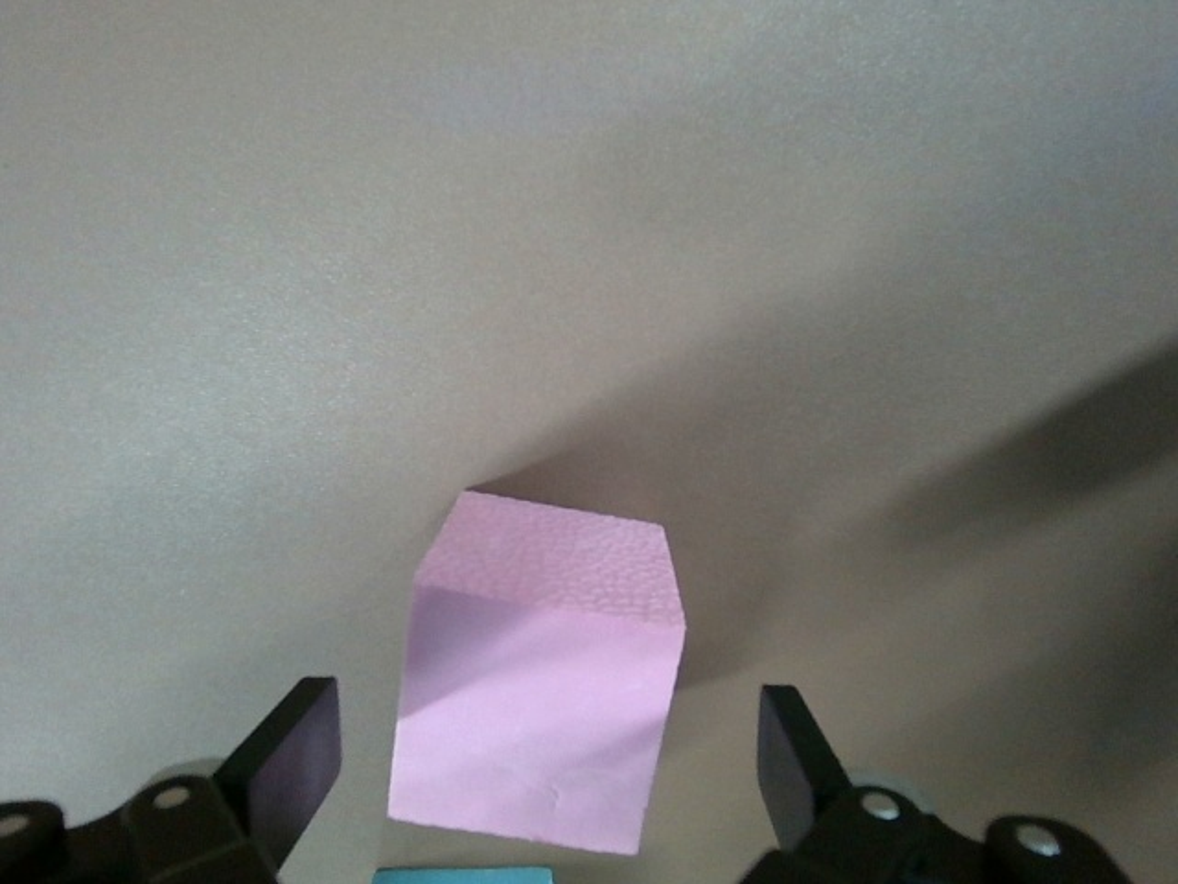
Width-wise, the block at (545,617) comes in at 57 millimetres.
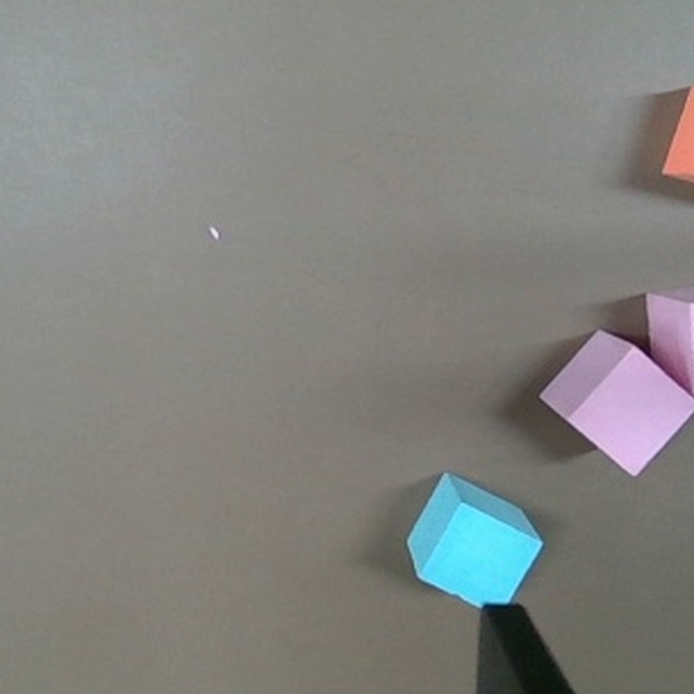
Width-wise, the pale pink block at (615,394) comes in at 78 millimetres.
